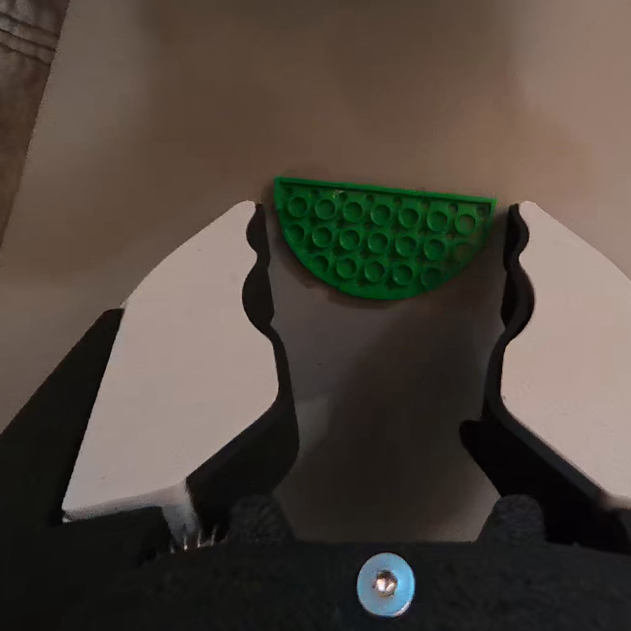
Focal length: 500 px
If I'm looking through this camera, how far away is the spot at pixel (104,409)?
Maybe 8.1 cm.
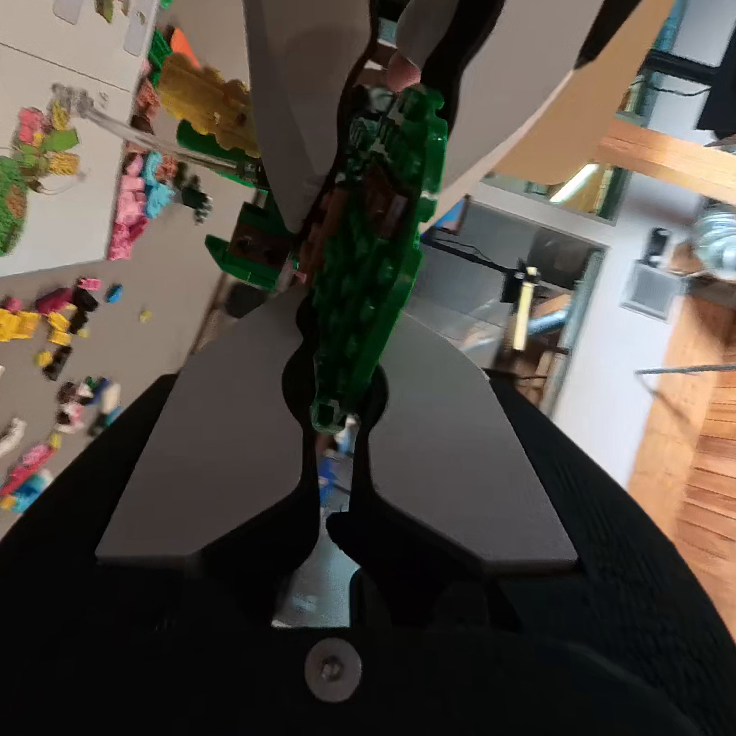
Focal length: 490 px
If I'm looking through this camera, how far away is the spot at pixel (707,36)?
Maybe 398.3 cm.
